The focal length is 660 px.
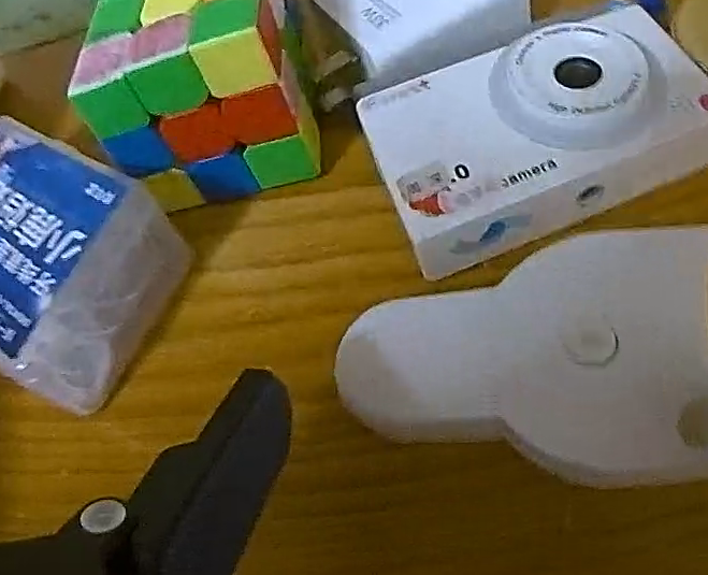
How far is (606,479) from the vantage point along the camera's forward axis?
0.411 feet

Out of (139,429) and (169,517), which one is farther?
(139,429)

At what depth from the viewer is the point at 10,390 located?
0.18 m

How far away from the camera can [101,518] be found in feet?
0.27

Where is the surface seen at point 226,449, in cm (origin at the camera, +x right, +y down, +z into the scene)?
(-1.9, 2.4, 9.4)

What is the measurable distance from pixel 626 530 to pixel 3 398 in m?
0.17

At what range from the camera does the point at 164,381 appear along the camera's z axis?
0.17m

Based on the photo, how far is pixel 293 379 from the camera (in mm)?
160

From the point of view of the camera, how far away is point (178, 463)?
0.301 feet

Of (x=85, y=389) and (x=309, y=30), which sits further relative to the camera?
(x=309, y=30)

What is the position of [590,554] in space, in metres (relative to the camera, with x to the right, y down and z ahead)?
(0.045, 0.056, 0.123)

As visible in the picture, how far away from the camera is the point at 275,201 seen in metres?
0.19

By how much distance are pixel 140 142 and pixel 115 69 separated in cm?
2.3

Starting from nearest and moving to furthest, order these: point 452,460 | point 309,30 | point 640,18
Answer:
point 452,460 < point 640,18 < point 309,30

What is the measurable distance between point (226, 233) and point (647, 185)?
115 mm

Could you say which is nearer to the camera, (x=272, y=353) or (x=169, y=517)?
(x=169, y=517)

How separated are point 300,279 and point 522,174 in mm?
63

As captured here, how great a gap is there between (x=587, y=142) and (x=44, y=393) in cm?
14.6

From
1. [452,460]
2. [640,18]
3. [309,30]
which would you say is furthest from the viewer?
[309,30]

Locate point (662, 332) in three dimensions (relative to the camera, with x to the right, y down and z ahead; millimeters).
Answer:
(55, 9, 112)

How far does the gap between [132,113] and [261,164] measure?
3.9 centimetres

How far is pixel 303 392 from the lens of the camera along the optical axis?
0.518 feet

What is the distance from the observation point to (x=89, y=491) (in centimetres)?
15.9
